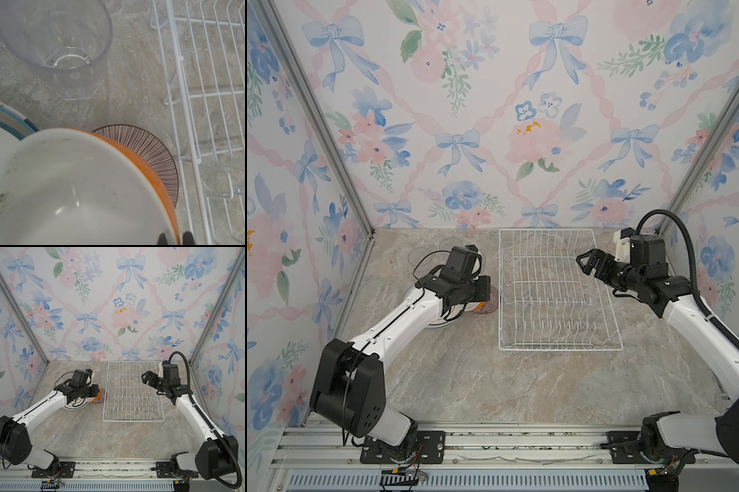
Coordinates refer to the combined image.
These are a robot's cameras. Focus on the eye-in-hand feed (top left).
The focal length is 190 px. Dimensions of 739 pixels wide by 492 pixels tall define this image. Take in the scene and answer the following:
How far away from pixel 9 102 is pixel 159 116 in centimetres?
17.2

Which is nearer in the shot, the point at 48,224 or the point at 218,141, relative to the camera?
the point at 48,224

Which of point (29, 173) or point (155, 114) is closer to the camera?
point (29, 173)

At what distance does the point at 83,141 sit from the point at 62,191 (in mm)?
56

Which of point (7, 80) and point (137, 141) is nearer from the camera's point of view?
point (137, 141)

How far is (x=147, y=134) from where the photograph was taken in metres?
0.196

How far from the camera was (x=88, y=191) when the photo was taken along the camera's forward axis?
14.2 centimetres

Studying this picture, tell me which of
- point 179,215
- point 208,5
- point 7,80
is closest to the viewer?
point 179,215

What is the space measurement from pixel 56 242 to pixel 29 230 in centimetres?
1.8

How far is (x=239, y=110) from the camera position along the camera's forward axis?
275mm

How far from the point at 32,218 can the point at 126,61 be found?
0.669 feet

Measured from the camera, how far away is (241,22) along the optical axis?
31.4 cm

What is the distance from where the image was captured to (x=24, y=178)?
131mm

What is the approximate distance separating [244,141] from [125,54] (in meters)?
0.219

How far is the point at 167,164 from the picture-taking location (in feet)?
0.637

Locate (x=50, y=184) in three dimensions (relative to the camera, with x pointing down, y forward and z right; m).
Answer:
(0.039, 0.139, -0.045)

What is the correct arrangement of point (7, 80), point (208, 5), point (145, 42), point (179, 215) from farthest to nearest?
1. point (208, 5)
2. point (145, 42)
3. point (7, 80)
4. point (179, 215)

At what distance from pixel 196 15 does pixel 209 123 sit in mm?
176

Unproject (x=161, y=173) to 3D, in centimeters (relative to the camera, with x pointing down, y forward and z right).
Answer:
(5.2, 19.8, 4.3)

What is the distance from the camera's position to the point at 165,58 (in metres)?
0.281

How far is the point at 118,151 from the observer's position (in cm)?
9.0

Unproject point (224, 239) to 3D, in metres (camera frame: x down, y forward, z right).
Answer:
(0.156, 0.229, 0.141)

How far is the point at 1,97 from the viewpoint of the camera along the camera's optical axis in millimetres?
252
